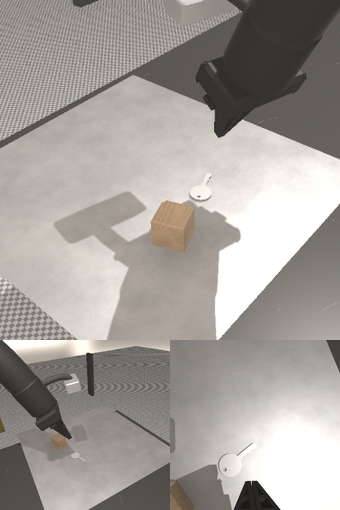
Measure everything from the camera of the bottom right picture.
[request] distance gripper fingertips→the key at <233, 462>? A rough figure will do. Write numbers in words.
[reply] Eighty-eight millimetres.
